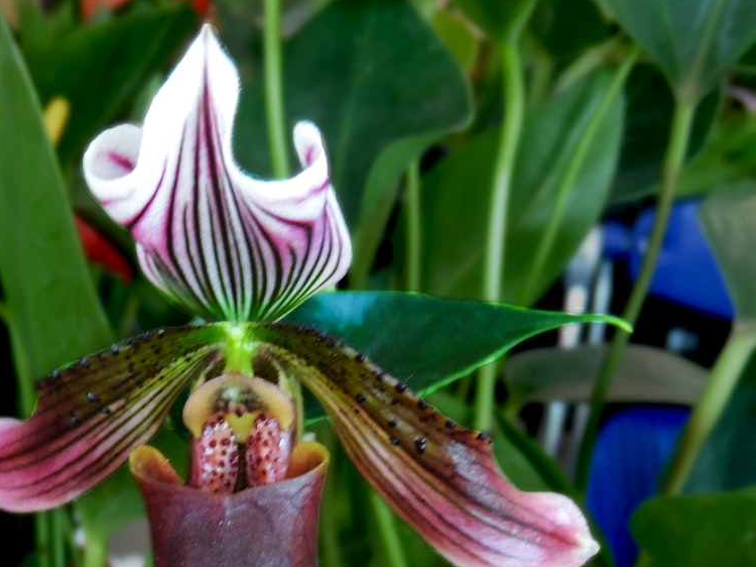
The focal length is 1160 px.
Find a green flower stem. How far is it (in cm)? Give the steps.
Location: (641, 281)
Endpoints: (578, 487), (693, 103)
Apparent size = √((693 − 578)² + (487 − 103)²) = 401 px
Real size ≈ 9.0 cm
Distance from the camera = focal length × real size ÷ apparent size = 1160 × 9.0 ÷ 401 = 26.0 cm
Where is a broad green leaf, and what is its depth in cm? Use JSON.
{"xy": [33, 223], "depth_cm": 20.2}
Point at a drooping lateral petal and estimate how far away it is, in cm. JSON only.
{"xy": [431, 466], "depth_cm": 18.1}
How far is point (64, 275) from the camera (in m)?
0.205
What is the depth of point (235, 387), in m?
0.193
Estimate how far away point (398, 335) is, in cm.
17.9
